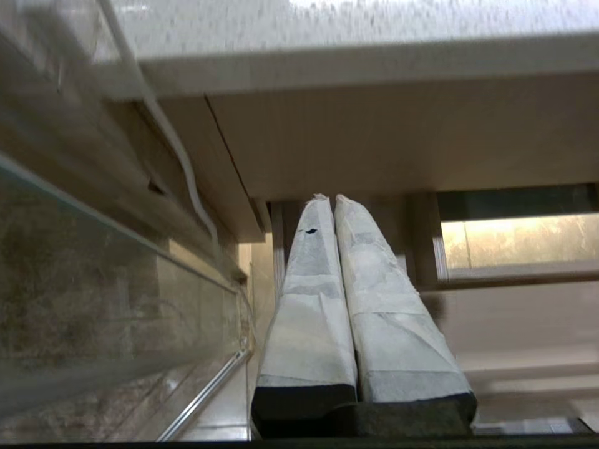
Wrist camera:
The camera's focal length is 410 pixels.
How much distance separates the camera from the spot at pixel <468, 312> in cm? Leave out the unit.
=> 72.7
What is the distance between the camera and the spot at pixel <5, 57> in cm? Leave out the unit.
=> 18.6
Tell me whether the spot at pixel <467, 163> is closer to the camera than the spot at pixel <396, 33>.
=> no
Give the depth of the spot at pixel <322, 149> relative to the camera. [cm] Leave out the unit.
=> 37.9
which is nearer, the spot at pixel <80, 19> or the spot at pixel <392, 176>
=> spot at pixel <80, 19>
Let me check the distance from the spot at pixel <396, 33> to the spot at pixel <467, 163>. [cm] Leave out the unit.
=> 23.5
How far would I have to move to get from the spot at pixel <80, 19> to the spot at pixel <5, 57> in a straight line in cm? Leave out the unit.
=> 5.4
